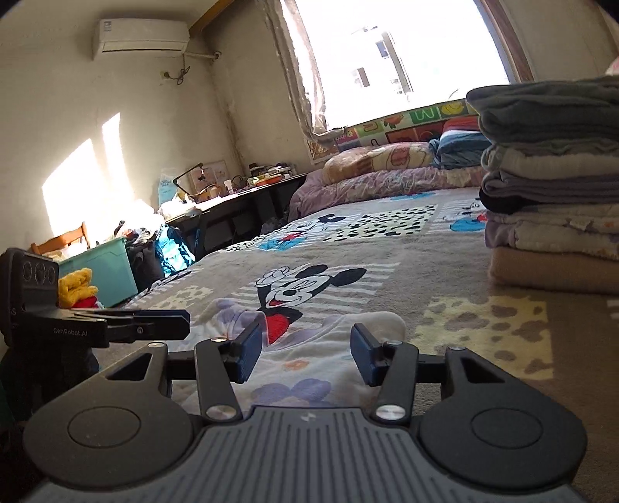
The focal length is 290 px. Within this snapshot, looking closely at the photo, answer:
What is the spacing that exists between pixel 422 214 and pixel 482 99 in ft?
1.65

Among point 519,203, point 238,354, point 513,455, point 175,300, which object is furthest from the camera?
point 175,300

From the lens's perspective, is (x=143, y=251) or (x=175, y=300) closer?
(x=175, y=300)

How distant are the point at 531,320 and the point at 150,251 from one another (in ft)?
4.72

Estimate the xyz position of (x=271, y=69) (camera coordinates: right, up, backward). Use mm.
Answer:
(-251, 1395, -1763)

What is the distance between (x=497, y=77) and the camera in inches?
44.08

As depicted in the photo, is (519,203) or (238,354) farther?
(519,203)

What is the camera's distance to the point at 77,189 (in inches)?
51.95

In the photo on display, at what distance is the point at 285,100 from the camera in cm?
181.8

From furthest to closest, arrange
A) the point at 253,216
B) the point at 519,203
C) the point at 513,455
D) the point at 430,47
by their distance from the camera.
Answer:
the point at 253,216, the point at 430,47, the point at 519,203, the point at 513,455

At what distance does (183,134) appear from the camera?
6.240ft

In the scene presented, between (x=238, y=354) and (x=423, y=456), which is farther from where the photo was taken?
(x=238, y=354)

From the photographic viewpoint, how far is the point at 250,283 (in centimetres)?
58.0

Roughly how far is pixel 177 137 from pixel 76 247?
109.0 cm

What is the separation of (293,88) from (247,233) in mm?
1214

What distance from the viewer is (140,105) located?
5.300ft

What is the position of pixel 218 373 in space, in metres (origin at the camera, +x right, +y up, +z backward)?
(-0.025, -0.032, -0.074)

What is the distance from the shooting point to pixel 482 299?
0.28 meters

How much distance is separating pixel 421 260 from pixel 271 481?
43.1cm

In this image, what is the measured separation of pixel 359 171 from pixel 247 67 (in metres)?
1.42

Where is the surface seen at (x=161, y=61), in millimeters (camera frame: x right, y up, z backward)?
(-1163, 1606, -1694)

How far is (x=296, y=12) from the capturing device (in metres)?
1.44

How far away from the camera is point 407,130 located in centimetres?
143.5
